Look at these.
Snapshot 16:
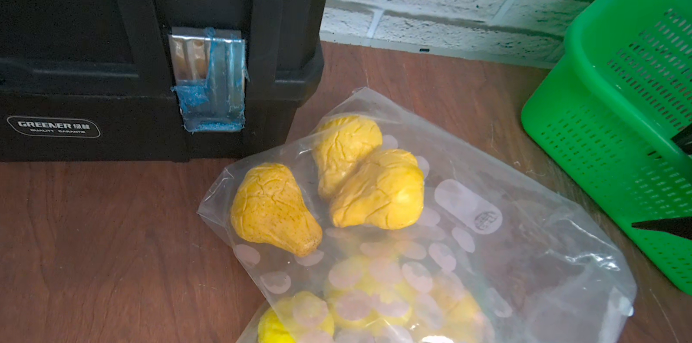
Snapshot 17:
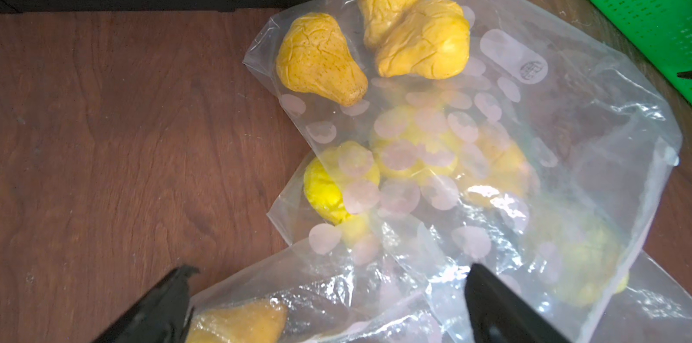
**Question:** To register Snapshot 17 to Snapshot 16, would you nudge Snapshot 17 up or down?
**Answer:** down

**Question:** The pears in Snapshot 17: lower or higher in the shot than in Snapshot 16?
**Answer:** higher

